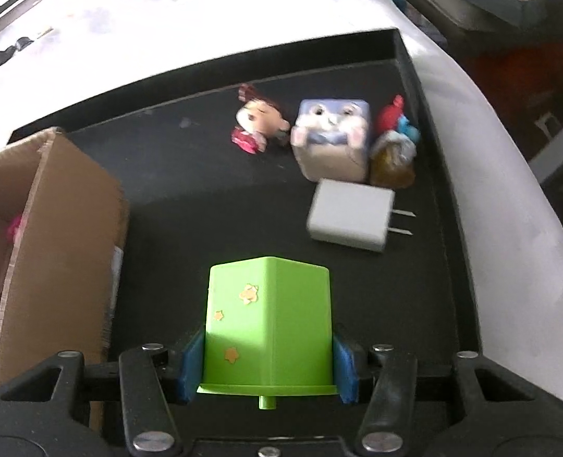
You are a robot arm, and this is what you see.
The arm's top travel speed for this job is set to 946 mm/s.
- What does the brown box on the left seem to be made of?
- Cardboard
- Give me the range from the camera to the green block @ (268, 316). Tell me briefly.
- Around 11.4 cm.
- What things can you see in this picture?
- Green object, small toy figures, pronged white plug, cardboard box, black tray, gripper
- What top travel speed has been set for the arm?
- The arm's top travel speed is set to 946 mm/s.
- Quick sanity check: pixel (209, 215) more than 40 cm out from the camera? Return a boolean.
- False
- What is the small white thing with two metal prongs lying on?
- It is lying on the black tray.
